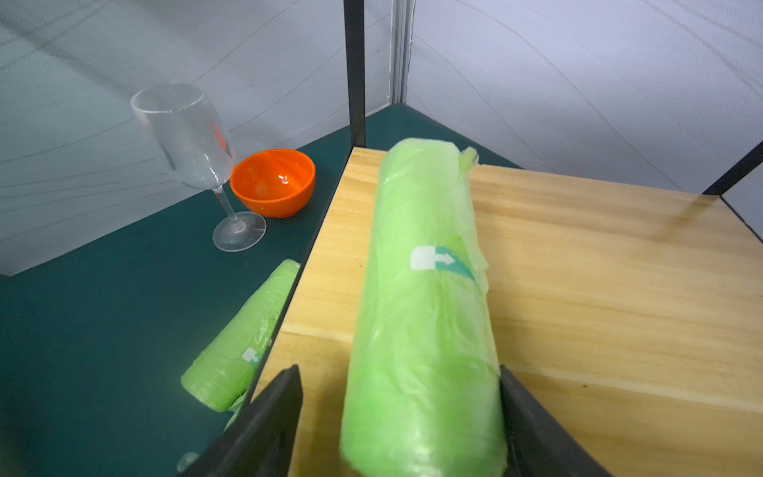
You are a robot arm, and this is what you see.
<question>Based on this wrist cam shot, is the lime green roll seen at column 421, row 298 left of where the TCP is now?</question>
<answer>No.</answer>
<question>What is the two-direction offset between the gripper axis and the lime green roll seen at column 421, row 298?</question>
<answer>Right 1.0 cm; up 3.2 cm.</answer>
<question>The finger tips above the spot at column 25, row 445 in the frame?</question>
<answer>Yes.</answer>
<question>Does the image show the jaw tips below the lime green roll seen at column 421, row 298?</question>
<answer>Yes.</answer>
